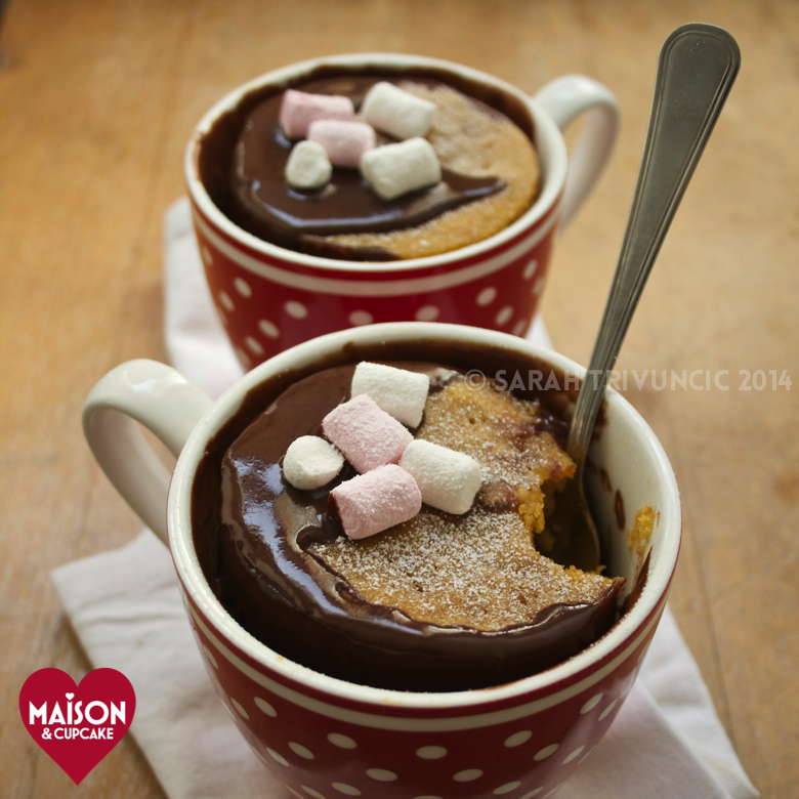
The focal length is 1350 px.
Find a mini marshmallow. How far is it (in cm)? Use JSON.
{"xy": [376, 501], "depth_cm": 25.1}
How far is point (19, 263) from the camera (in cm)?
44.2
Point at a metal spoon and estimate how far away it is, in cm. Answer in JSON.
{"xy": [648, 223], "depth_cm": 26.8}
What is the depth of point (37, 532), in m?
0.359
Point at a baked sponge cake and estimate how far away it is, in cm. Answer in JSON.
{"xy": [418, 559], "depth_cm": 25.2}
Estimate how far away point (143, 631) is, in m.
0.325
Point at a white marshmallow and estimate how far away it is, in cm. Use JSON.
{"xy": [443, 475], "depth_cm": 25.6}
